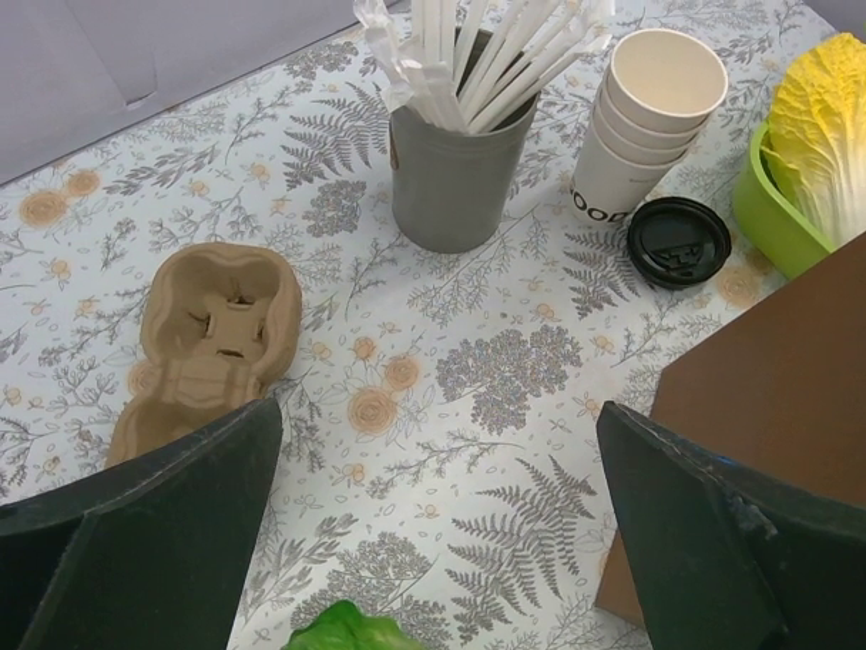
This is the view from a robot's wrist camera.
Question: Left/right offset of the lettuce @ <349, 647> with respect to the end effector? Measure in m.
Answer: left: 0.057 m

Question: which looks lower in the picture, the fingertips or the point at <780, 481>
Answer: the point at <780, 481>

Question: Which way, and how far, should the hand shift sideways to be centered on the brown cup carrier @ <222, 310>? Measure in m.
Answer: left: 0.178 m

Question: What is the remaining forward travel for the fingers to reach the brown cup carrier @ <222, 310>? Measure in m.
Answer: ~0.226 m

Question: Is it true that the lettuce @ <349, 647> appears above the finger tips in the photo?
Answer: no

